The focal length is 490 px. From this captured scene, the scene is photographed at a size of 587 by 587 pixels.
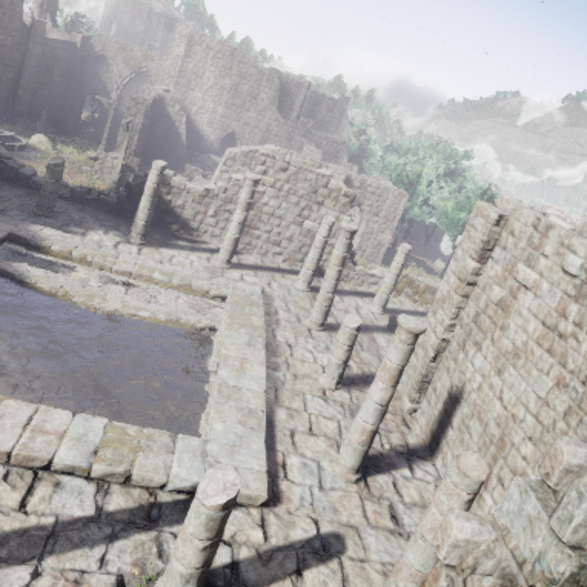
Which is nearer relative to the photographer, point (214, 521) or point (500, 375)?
point (214, 521)

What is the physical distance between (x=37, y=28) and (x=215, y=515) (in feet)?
153

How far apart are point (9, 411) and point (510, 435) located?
9925mm

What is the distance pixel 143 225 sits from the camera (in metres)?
19.2

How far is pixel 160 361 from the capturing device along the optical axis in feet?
44.4

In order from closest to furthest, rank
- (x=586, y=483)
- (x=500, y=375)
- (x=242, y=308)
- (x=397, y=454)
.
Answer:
1. (x=586, y=483)
2. (x=500, y=375)
3. (x=397, y=454)
4. (x=242, y=308)

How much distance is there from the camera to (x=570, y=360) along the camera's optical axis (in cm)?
956

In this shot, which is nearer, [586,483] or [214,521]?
[586,483]

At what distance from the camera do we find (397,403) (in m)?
15.2

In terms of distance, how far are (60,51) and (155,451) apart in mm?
45943

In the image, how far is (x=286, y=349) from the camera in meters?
15.8

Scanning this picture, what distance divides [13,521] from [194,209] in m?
15.5

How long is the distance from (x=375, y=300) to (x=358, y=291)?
6.46 feet

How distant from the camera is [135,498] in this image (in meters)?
9.22

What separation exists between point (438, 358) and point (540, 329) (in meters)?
4.00

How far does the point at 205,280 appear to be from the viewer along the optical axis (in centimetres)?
1783

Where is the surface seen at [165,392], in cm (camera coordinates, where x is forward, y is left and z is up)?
(1251, 304, -232)

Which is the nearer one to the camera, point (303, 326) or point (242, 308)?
point (242, 308)

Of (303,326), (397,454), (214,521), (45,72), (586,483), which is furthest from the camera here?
(45,72)

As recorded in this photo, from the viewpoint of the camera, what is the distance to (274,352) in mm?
15395

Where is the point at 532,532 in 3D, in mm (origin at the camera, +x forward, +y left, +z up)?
(3607, -1737, -1703)

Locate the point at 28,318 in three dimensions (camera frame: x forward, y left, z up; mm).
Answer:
(13299, 6704, -560)

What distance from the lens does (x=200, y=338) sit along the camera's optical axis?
600 inches
